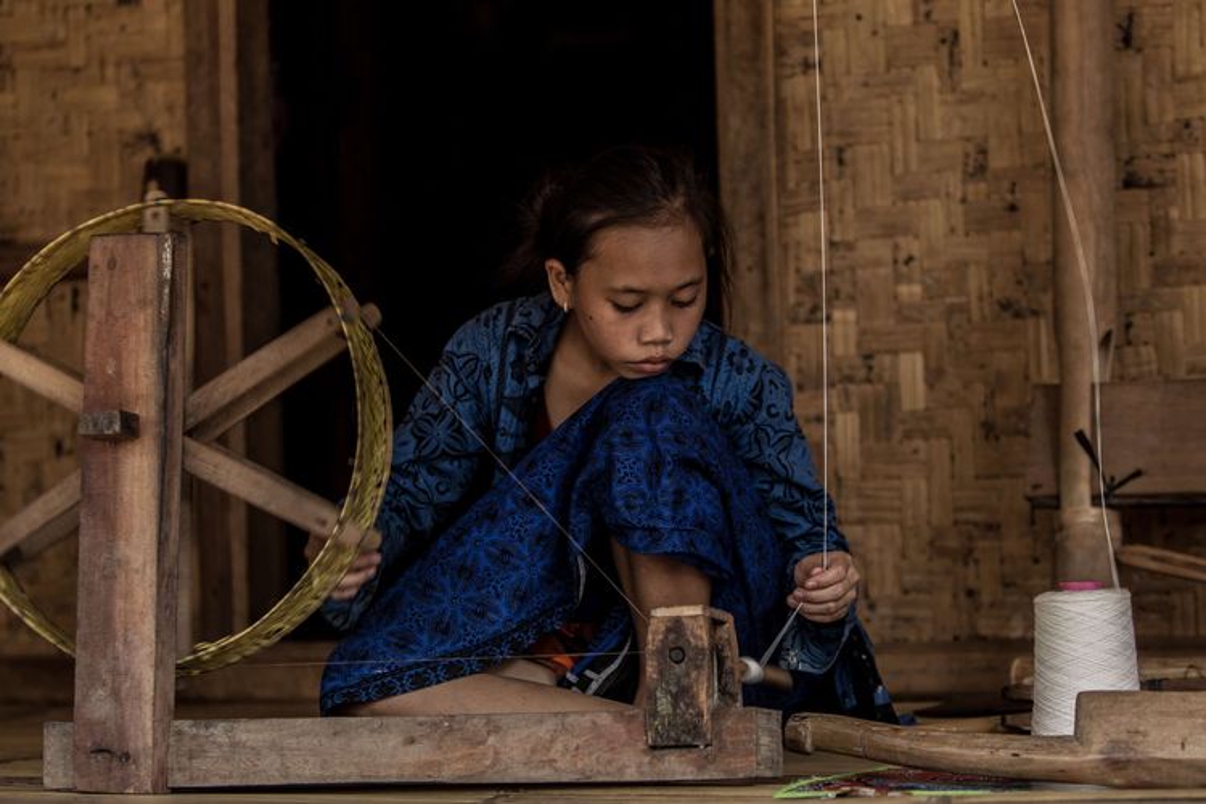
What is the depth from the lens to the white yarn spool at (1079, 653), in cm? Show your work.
Edge pixels: (1070, 590), (1070, 736)
Actual span across the view ≈ 18.9 cm
Apparent span = 736 − 590 = 146 px
Focal length ≈ 1950 px
Distance from the camera = focal length × actual span / apparent span = 1950 × 18.9 / 146 = 252.4 cm
